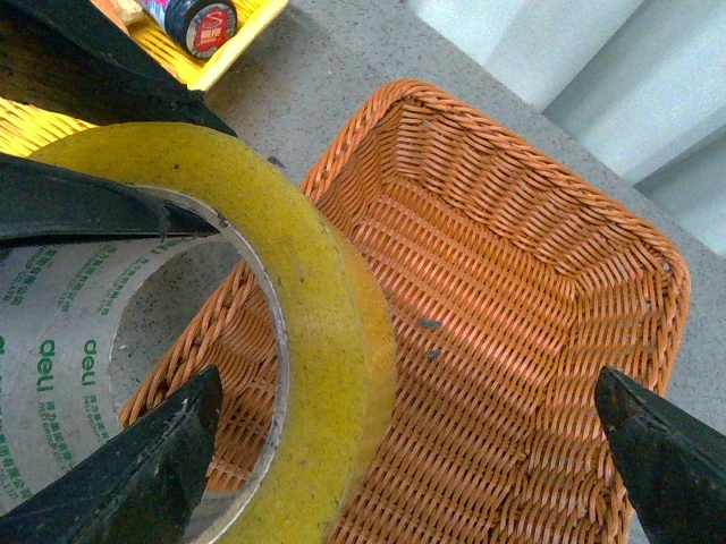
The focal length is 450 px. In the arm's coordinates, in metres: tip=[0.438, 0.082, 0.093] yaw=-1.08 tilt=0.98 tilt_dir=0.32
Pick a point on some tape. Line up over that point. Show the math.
Tape: pixel (336, 346)
Spot straight below the gripper: (395, 381)
Gap right in the image ≈ -0.017 m
Gap up in the image ≈ 0.002 m
Image right, in the arm's axes = (cos(yaw), sin(yaw)) = (cos(-1.08), sin(-1.08)) = (0.471, -0.882)
Image up, in the arm's axes = (-sin(yaw), cos(yaw)) = (0.882, 0.471)
Move = gap right × image right + gap up × image up = -0.017 × (0.471, -0.882) + 0.002 × (0.882, 0.471) = (-0.006, 0.016) m
Goal = tip + move = (0.438, 0.082) + (-0.006, 0.016) = (0.432, 0.098) m
Length of the move = √((-0.006)² + 0.016²) = 0.017 m
Lined up before the move (within 0.02 m)? 0.017 < 0.02, so yes
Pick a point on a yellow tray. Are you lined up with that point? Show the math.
Yellow tray: pixel (28, 127)
Spot straight below the gripper: (395, 381)
Gap right in the image ≈ -0.182 m
Gap up in the image ≈ 0.178 m
Image right, in the arm's axes = (cos(yaw), sin(yaw)) = (cos(-1.08), sin(-1.08)) = (0.471, -0.882)
Image up, in the arm's axes = (-sin(yaw), cos(yaw)) = (0.882, 0.471)
Move = gap right × image right + gap up × image up = -0.182 × (0.471, -0.882) + 0.178 × (0.882, 0.471) = (0.071, 0.244) m
Goal = tip + move = (0.438, 0.082) + (0.071, 0.244) = (0.509, 0.326) m
Length of the move = √(0.071² + 0.244²) = 0.254 m
Lined up (within 0.02 m)? 0.254 ≥ 0.02, so no
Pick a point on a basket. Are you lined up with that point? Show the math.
Basket: pixel (523, 282)
Spot straight below the gripper: (395, 381)
Gap right in the image ≈ 0.153 m
Gap up in the image ≈ 0.114 m
Image right, in the arm's axes = (cos(yaw), sin(yaw)) = (cos(-1.08), sin(-1.08)) = (0.471, -0.882)
Image up, in the arm's axes = (-sin(yaw), cos(yaw)) = (0.882, 0.471)
Move = gap right × image right + gap up × image up = 0.153 × (0.471, -0.882) + 0.114 × (0.882, 0.471) = (0.173, -0.081) m
Goal = tip + move = (0.438, 0.082) + (0.173, -0.081) = (0.611, 0.001) m
Length of the move = √(0.173² + (-0.081)²) = 0.191 m
Lined up (within 0.02 m)? 0.191 ≥ 0.02, so no
